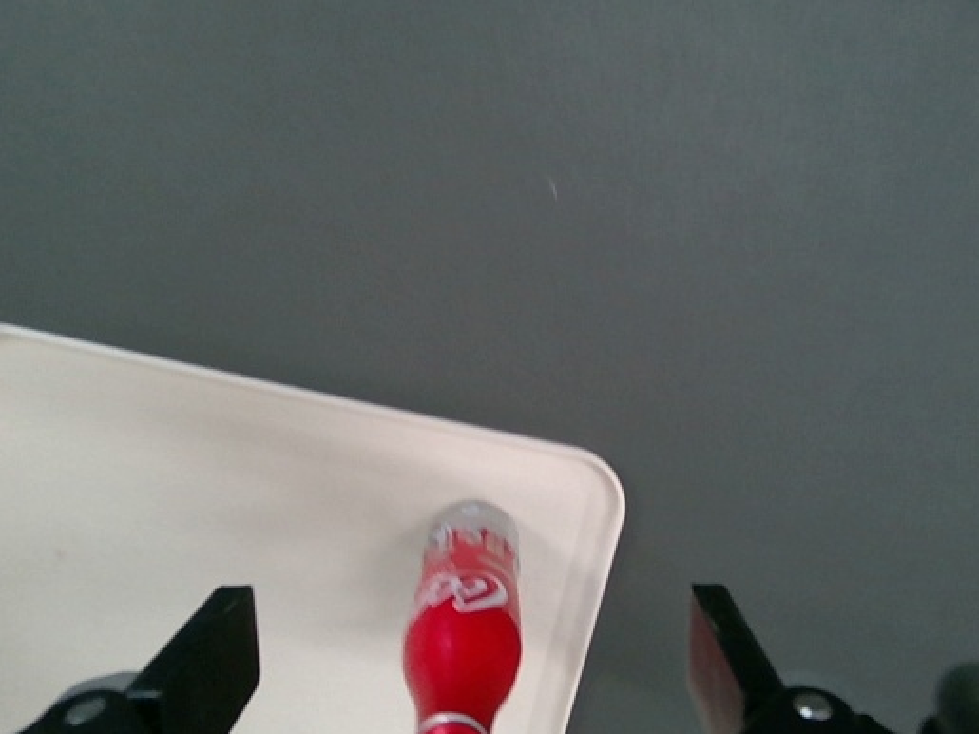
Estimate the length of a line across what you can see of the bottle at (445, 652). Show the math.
Actual size ≈ 4.7 cm
Endpoints: (403, 652), (521, 652)
Size in pixels = 521 − 403 = 118 px
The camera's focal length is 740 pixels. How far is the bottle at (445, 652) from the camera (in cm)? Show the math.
Distance = focal length × actual size / size in pixels = 740 × 4.7 / 118 = 29.5 cm
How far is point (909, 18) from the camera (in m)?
0.384
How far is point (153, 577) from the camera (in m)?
0.416
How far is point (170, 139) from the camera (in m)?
0.380
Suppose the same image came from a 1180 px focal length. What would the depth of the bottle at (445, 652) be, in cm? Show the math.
Distance = focal length × actual size / size in pixels = 1180 × 4.7 / 118 = 47.0 cm
